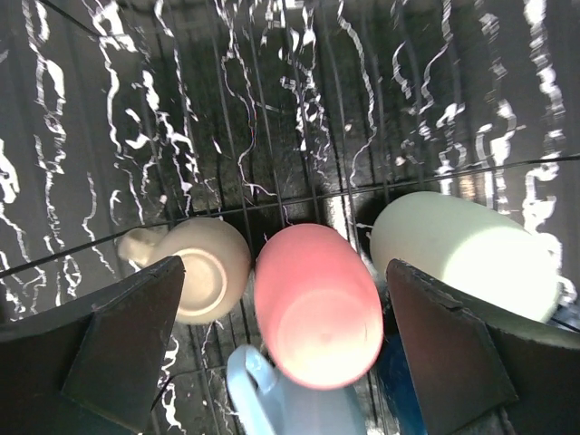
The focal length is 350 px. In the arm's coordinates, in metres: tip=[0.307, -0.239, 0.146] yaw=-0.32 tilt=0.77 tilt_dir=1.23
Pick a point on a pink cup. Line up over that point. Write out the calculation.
Pink cup: pixel (319, 313)
Spot straight below the gripper: (285, 247)
Offset right in the picture ~ 0.015 m
Offset up in the picture ~ -0.022 m
Picture right, in the arm's axes = (cos(yaw), sin(yaw)) = (cos(-0.32), sin(-0.32)) = (0.949, -0.315)
Picture up, in the arm's axes = (-sin(yaw), cos(yaw)) = (0.315, 0.949)
Move = offset right * picture right + offset up * picture up = 0.015 * (0.949, -0.315) + (-0.022) * (0.315, 0.949) = (0.007, -0.026) m
New position = tip + move = (0.307, -0.239) + (0.007, -0.026) = (0.314, -0.265) m
Distance to move = sqrt(0.007**2 + (-0.026)**2) = 0.027 m
Lined up before moving (within 0.02 m)? 0.027 >= 0.02, so no
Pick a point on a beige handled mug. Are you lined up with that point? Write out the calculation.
Beige handled mug: pixel (212, 249)
Spot straight below the gripper: (285, 247)
Offset right in the picture ~ -0.042 m
Offset up in the picture ~ -0.003 m
Picture right, in the arm's axes = (cos(yaw), sin(yaw)) = (cos(-0.32), sin(-0.32)) = (0.949, -0.315)
Picture up, in the arm's axes = (-sin(yaw), cos(yaw)) = (0.315, 0.949)
Move = offset right * picture right + offset up * picture up = -0.042 * (0.949, -0.315) + (-0.003) * (0.315, 0.949) = (-0.041, 0.010) m
New position = tip + move = (0.307, -0.239) + (-0.041, 0.010) = (0.266, -0.229) m
Distance to move = sqrt((-0.041)**2 + 0.010**2) = 0.042 m
Lined up (within 0.02 m)? 0.042 >= 0.02, so no
